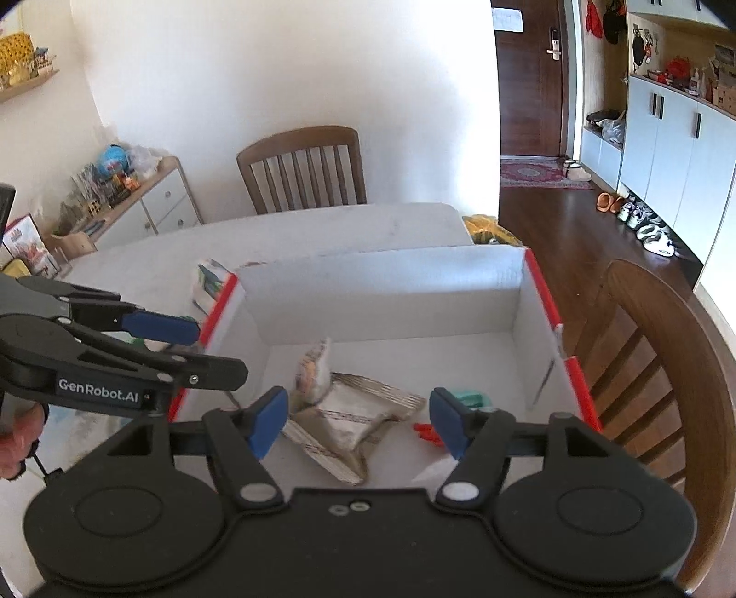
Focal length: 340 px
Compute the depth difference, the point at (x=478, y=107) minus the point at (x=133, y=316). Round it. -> 32 in
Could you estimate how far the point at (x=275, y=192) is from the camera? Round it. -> 48 in
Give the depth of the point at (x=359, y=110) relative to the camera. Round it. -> 42 in
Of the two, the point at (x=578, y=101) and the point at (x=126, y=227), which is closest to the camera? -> the point at (x=126, y=227)
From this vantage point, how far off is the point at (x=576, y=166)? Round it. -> 85 in
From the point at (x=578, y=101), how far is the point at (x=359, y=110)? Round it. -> 85 in
